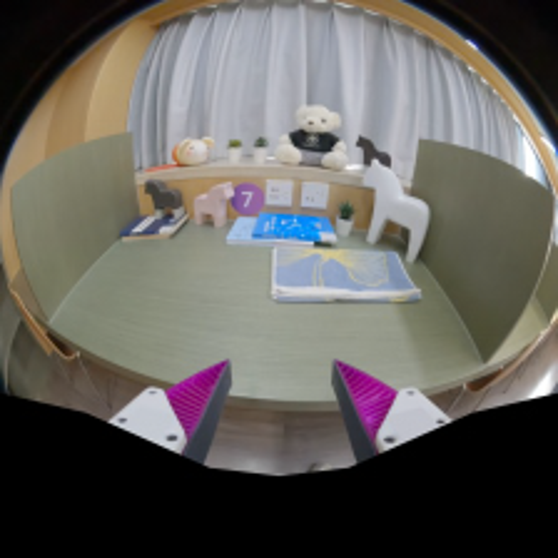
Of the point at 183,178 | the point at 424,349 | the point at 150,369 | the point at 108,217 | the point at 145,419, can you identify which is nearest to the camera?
the point at 145,419

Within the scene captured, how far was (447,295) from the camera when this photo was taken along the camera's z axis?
450 millimetres

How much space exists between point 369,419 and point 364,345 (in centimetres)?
29.1

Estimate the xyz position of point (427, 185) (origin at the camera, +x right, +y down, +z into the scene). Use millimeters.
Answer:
(465, -292, 520)

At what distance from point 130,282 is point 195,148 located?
52.7cm

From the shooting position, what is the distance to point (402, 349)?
33.1cm

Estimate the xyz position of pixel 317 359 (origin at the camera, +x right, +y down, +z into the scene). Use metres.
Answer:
(0.060, 0.128, 0.321)

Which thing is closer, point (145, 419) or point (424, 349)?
point (145, 419)

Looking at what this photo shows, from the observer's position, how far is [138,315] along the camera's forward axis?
0.367 metres

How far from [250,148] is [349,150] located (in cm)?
52.4

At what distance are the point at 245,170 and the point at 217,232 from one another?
0.225 metres

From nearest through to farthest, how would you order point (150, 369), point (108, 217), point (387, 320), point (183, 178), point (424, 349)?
point (150, 369) < point (424, 349) < point (387, 320) < point (108, 217) < point (183, 178)

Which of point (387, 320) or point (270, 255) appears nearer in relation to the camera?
point (387, 320)

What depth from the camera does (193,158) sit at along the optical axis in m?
0.668

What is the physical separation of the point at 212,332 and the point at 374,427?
325mm

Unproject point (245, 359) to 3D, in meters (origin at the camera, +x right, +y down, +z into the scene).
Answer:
(-0.052, 0.125, 0.316)

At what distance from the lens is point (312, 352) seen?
333 millimetres

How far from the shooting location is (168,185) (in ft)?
2.220

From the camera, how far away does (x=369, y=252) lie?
1.861 feet

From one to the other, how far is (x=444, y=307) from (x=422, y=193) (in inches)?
14.96

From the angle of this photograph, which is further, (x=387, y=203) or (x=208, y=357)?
(x=387, y=203)

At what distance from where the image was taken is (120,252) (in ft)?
1.839

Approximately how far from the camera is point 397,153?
934 millimetres
